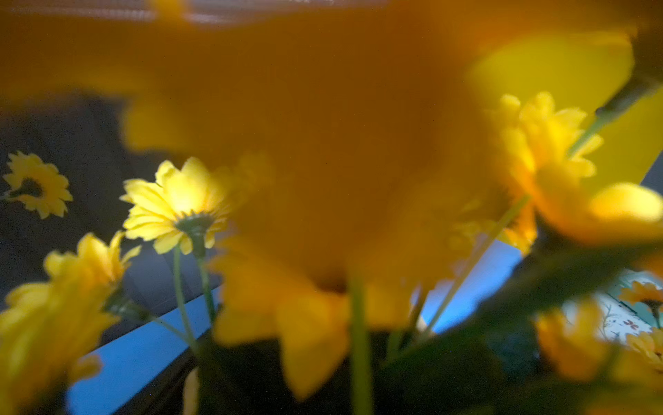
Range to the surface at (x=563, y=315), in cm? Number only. 5.7
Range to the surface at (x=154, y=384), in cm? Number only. 6.8
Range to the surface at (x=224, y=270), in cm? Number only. 6.2
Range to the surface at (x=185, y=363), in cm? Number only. 7.4
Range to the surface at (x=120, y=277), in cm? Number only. 8.9
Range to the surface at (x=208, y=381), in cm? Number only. 5.4
